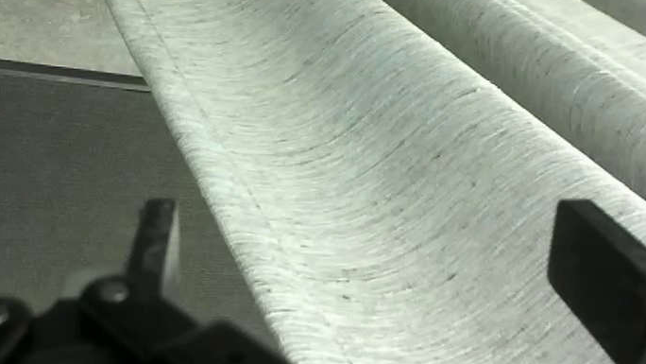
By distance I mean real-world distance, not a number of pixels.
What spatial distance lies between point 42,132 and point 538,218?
133.2 cm

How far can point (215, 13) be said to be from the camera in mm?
637

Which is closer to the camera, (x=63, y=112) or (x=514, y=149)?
(x=514, y=149)

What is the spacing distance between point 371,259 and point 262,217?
0.213 feet

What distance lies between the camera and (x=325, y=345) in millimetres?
335

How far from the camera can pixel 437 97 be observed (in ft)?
1.52

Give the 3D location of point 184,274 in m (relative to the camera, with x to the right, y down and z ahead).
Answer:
(-0.389, 0.260, 1.929)

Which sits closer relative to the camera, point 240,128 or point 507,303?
point 507,303

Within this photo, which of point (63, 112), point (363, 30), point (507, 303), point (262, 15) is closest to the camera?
point (507, 303)

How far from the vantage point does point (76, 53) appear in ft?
4.77

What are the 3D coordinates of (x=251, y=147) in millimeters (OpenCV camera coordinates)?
(-48, -24, 465)

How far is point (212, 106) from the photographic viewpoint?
0.50 metres

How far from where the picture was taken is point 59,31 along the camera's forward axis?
141.8cm

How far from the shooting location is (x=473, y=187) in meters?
0.41

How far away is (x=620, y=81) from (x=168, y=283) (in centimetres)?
48.9

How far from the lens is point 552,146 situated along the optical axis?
41.3 cm

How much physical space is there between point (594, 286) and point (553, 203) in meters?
0.24

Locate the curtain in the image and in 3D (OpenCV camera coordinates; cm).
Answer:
(358, 121), at (2.3, -4.2, 48.2)
